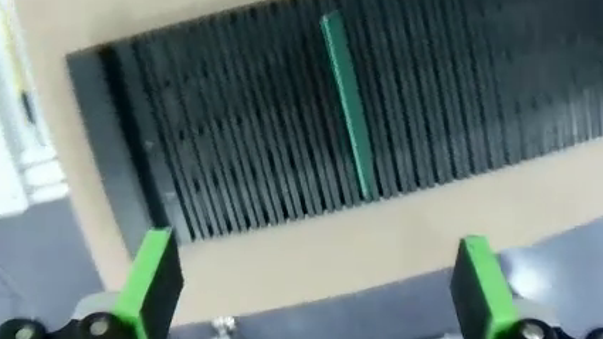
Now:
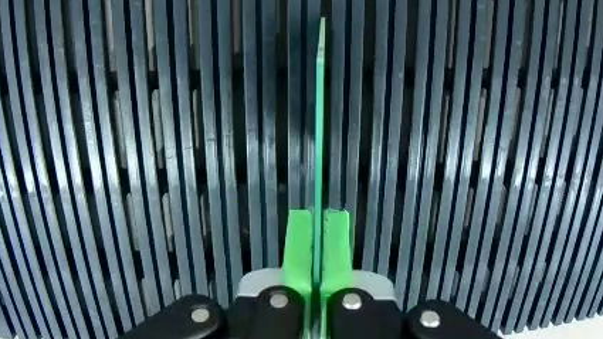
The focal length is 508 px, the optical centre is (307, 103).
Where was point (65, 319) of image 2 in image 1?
[232, 224]
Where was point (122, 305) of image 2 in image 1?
[265, 200]
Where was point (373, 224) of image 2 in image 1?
[386, 108]
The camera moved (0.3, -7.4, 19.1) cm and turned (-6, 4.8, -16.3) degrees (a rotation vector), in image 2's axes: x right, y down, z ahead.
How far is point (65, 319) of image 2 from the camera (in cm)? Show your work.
Match in image 1: (232, 224)
Lens distortion: too large to triangulate
Depth by eye ≈ 21.3 cm
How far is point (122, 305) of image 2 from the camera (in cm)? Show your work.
Match in image 1: (265, 200)
Lens distortion: too large to triangulate
Depth by eye ≈ 21.2 cm
